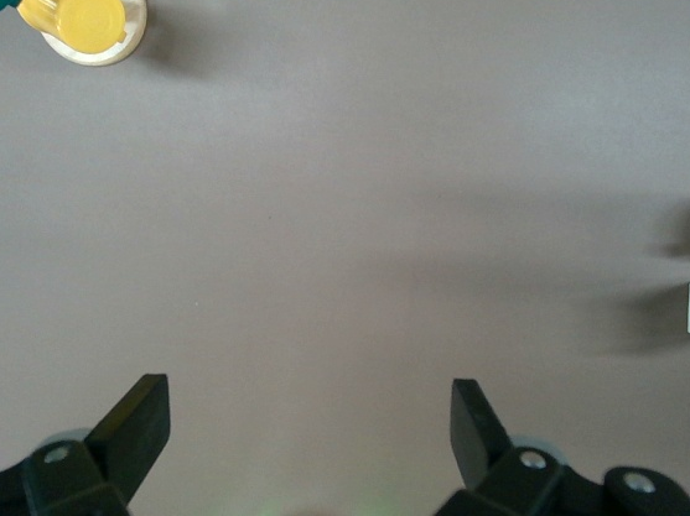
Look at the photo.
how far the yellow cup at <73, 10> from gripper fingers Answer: About 17.1 in
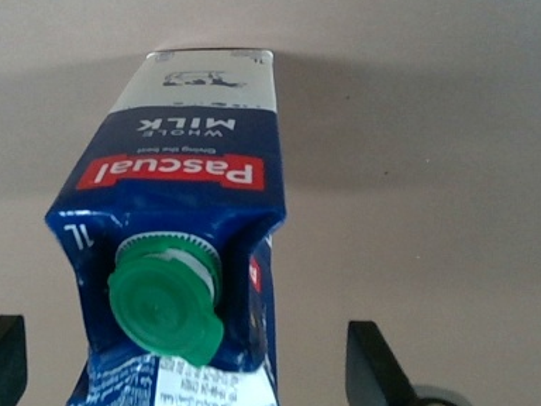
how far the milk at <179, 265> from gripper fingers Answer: About 1.5 in
